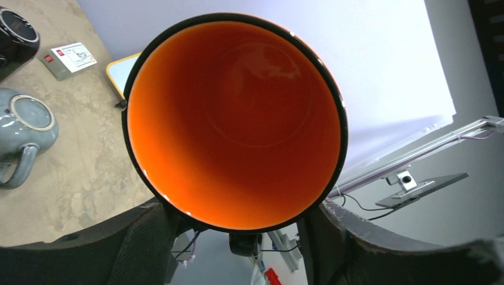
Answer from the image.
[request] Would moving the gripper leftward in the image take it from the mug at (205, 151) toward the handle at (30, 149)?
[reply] yes
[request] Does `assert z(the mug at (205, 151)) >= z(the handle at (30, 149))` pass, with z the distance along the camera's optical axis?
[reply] no
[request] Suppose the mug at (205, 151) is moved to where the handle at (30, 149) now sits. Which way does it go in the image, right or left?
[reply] left
